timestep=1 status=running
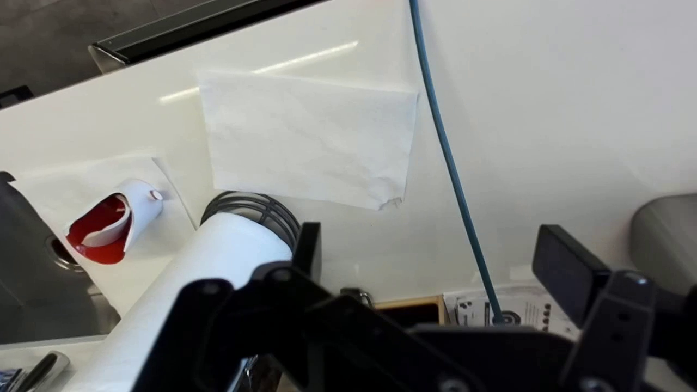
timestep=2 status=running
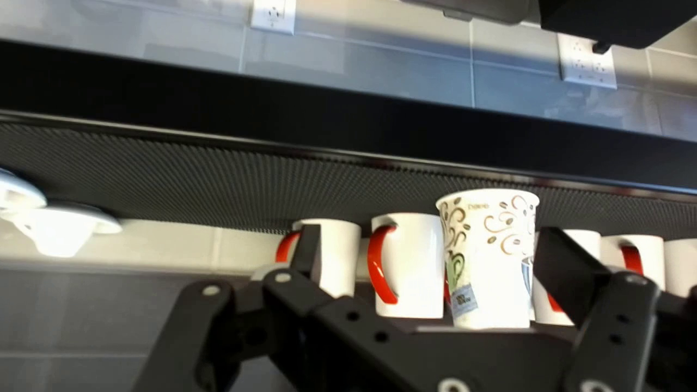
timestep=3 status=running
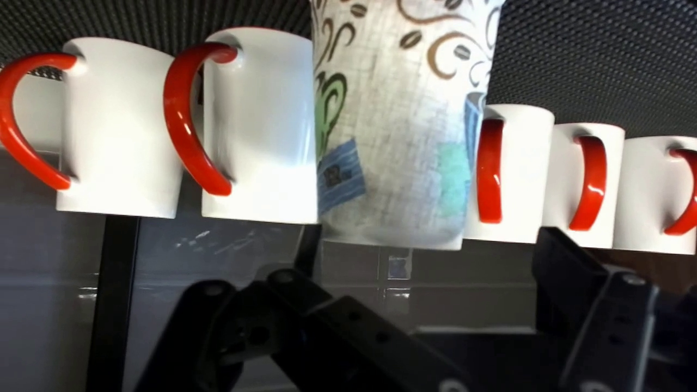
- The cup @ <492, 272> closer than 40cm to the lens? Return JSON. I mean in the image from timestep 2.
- {"estimate": true}
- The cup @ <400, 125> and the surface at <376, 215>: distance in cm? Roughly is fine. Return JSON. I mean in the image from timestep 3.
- {"estimate_cm": 3}
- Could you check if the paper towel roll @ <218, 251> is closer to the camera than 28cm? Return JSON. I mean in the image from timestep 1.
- {"estimate": false}
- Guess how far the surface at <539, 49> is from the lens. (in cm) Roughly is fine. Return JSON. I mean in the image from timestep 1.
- {"estimate_cm": 44}
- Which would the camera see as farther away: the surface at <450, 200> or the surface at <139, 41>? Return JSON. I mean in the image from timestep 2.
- {"estimate": "surface at <139, 41>"}
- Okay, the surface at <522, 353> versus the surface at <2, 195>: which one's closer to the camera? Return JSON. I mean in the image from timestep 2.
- {"estimate": "surface at <522, 353>"}
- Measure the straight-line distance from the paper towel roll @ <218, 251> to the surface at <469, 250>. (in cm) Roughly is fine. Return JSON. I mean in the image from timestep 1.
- {"estimate_cm": 36}
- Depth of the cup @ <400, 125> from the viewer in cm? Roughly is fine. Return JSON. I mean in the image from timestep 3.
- {"estimate_cm": 14}
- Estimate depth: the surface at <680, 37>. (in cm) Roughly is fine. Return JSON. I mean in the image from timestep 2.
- {"estimate_cm": 88}
